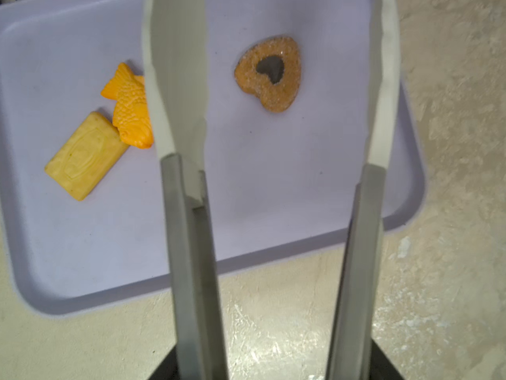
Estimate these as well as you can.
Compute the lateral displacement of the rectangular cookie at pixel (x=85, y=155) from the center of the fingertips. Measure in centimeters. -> The side offset from the fingertips to the rectangular cookie at pixel (x=85, y=155) works out to 14.8 centimeters left.
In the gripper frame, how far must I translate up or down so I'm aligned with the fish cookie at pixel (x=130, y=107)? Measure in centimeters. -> The up/down move of the end effector in its own frame that lines it up with the fish cookie at pixel (x=130, y=107) is 5.3 centimeters up.
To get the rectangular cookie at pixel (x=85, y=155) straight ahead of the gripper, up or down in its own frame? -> For pointing at the rectangular cookie at pixel (x=85, y=155), the required vertical shift in the gripper frame is up.
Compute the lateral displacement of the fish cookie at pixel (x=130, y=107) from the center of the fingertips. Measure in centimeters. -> The side offset from the fingertips to the fish cookie at pixel (x=130, y=107) works out to 11.0 centimeters left.
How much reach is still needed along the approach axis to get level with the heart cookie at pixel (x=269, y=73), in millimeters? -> Counting only the direction the gripper points, the heart cookie at pixel (x=269, y=73) is ahead of the jaw tips by 157 millimeters.
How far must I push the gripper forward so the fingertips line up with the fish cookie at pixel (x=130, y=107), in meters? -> The along-axis distance from the fingertips to the fish cookie at pixel (x=130, y=107) works out to 0.141 meters.
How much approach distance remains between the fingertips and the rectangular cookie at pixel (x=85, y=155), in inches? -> Projected onto the approach axis, the distance from the fingertips to the rectangular cookie at pixel (x=85, y=155) comes to 5.2 inches.
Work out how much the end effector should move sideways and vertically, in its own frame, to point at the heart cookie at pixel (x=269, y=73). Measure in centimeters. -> The in-plane displacement from the gripper axis to the heart cookie at pixel (x=269, y=73) amounts to 0.7 centimeters left and 7.4 centimeters up.
